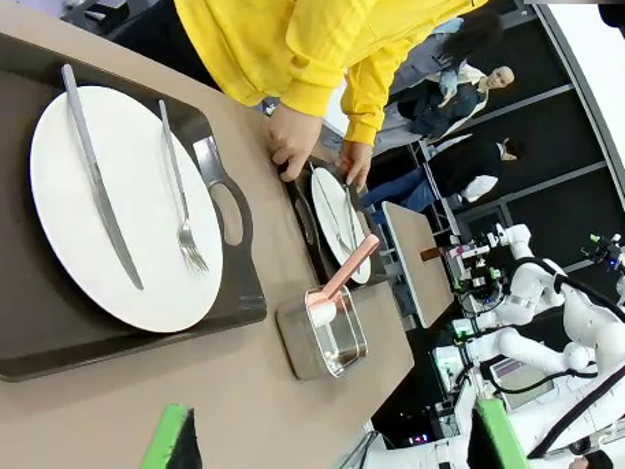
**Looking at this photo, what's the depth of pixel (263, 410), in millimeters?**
552

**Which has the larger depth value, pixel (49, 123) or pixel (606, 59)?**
pixel (606, 59)

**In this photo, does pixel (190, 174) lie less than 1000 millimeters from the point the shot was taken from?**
Yes.

